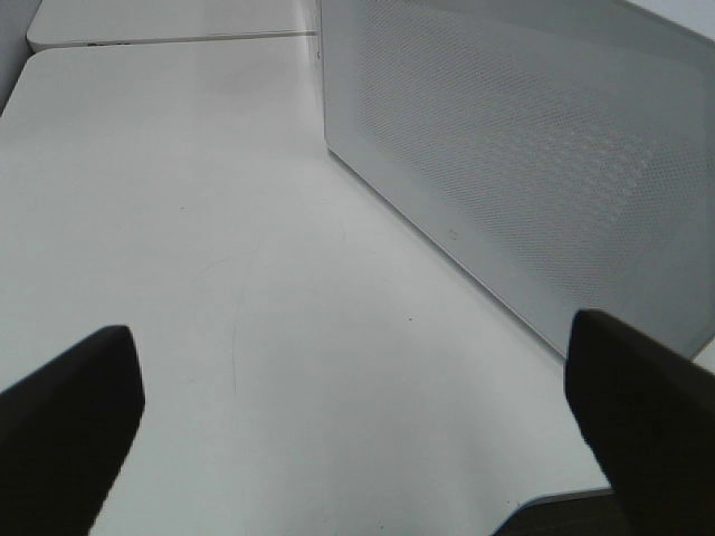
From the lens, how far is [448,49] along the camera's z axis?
352 mm

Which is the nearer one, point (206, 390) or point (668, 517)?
point (668, 517)

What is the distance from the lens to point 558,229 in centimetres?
34.6

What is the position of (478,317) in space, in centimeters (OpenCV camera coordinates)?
(9.7, 5.8, 43.2)

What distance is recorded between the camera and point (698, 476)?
8.2 cm

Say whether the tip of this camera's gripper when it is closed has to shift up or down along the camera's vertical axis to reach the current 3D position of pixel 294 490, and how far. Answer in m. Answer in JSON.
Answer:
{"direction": "down", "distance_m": 0.124}

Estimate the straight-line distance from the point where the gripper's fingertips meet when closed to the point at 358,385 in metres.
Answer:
0.283

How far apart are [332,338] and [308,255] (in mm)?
86

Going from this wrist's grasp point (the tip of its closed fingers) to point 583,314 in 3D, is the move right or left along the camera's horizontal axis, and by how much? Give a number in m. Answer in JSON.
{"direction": "right", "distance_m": 0.048}

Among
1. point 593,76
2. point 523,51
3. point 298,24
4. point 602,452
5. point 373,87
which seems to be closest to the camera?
point 602,452

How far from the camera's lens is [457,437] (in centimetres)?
37.1

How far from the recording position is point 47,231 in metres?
0.495

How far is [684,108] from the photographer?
0.820 ft

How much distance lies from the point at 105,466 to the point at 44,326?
0.378 metres

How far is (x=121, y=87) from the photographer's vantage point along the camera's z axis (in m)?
0.641

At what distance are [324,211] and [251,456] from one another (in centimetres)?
22.7

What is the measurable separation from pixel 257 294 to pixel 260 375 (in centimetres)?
7.3

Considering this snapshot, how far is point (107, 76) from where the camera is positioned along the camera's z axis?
0.657m

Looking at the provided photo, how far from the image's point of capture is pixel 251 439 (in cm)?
37.0

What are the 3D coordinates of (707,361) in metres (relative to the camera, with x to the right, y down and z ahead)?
(0.261, 0.087, 0.413)

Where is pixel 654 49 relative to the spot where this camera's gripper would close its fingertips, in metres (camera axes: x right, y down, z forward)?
(0.134, -0.119, 0.129)

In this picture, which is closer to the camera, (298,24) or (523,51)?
(523,51)

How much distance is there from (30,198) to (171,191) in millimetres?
130

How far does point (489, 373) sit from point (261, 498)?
177 millimetres

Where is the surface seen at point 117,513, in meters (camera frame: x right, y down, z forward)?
(-0.146, 0.165, 0.341)

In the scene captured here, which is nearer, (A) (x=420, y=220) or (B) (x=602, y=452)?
(B) (x=602, y=452)

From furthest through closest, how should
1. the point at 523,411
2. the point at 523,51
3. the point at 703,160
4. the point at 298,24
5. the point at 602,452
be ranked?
the point at 298,24 → the point at 523,411 → the point at 523,51 → the point at 703,160 → the point at 602,452
